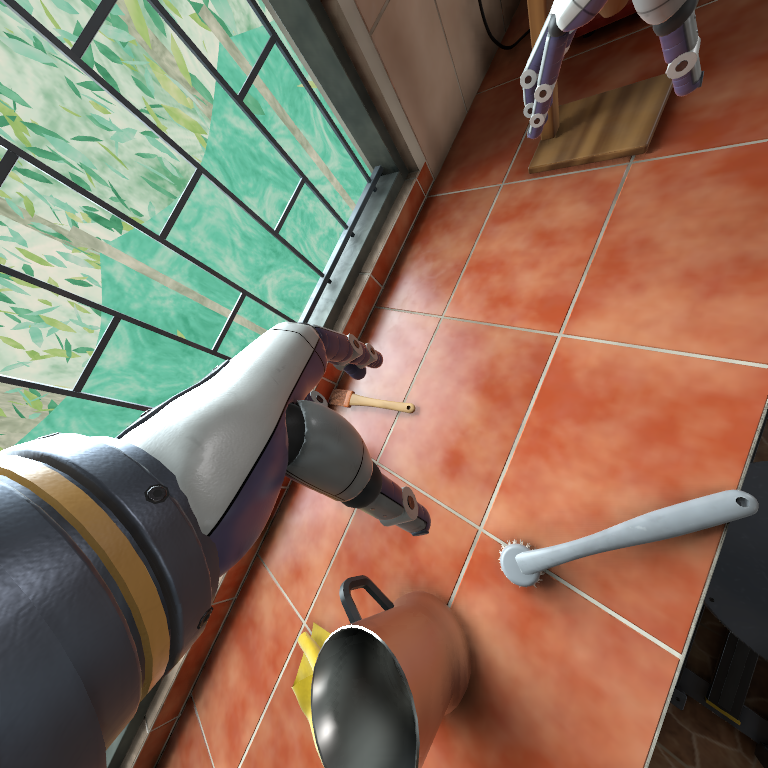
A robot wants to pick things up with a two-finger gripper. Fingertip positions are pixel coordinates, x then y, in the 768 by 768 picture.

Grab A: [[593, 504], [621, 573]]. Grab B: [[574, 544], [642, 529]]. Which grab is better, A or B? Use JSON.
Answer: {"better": "A", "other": "too_narrow"}

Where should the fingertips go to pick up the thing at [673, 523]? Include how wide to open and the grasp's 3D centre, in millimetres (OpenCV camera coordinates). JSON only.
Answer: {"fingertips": [[600, 515], [625, 557]], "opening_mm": 42, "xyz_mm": [250, 166, 304]}

